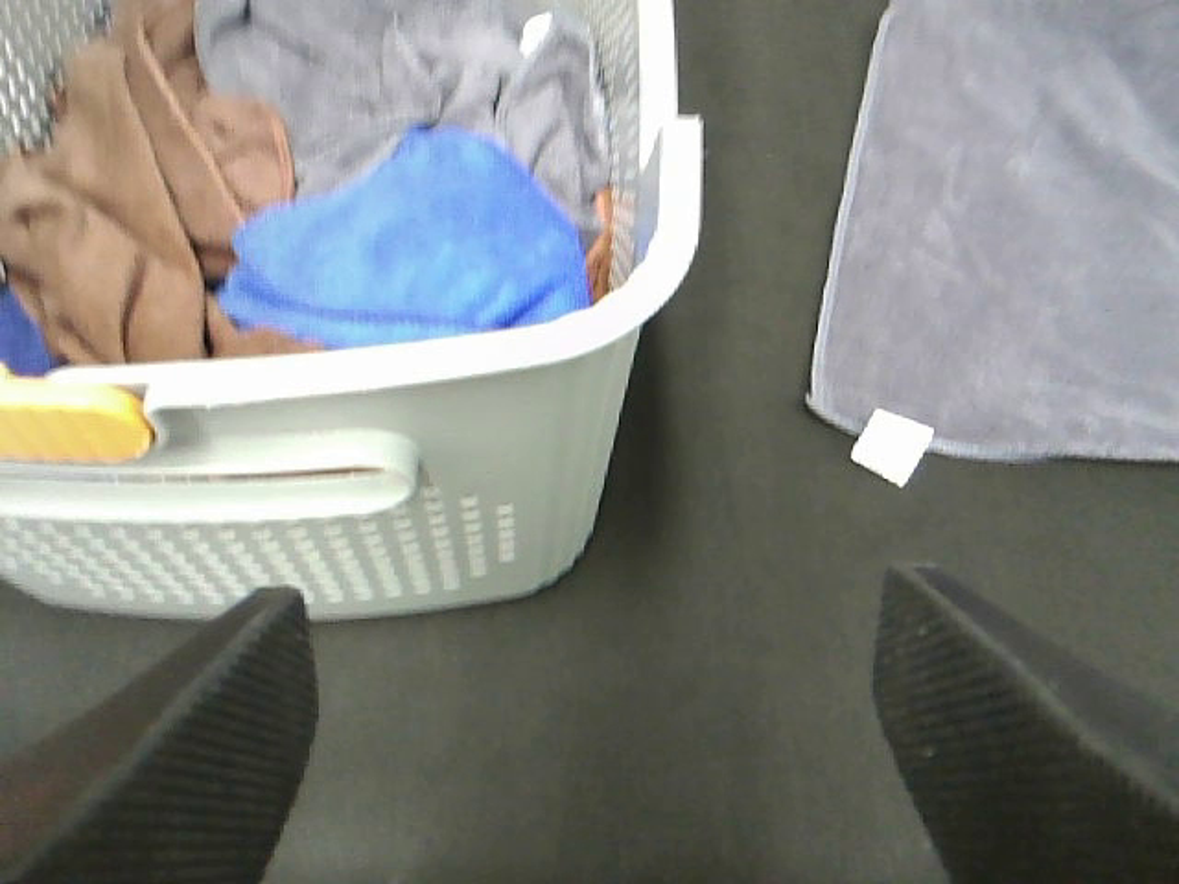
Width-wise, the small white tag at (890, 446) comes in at 27 mm.
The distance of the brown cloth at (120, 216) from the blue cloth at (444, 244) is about 129 mm.
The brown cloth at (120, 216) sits 368 mm from the camera.
